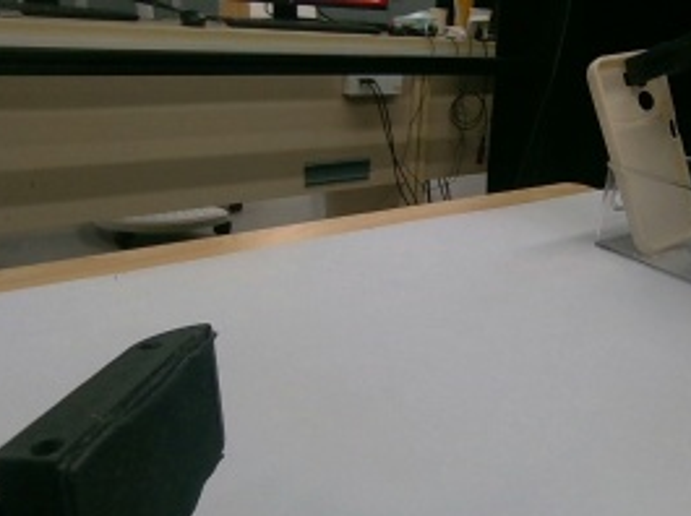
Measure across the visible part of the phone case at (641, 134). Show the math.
True size ~ 16.8 cm
Edges: (619, 54), (673, 245)
Size in pixels = sqrt((673 - 619)**2 + (245 - 54)**2) = 198 px
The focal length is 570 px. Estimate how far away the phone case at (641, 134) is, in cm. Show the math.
Depth = focal length * true size / size in pixels = 570 * 16.8 / 198 = 48.4 cm
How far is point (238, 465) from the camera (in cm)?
23.5
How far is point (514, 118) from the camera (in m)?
1.536
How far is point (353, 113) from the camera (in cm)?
156.5
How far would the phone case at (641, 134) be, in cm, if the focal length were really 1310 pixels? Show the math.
Depth = focal length * true size / size in pixels = 1310 * 16.8 / 198 = 111.2 cm
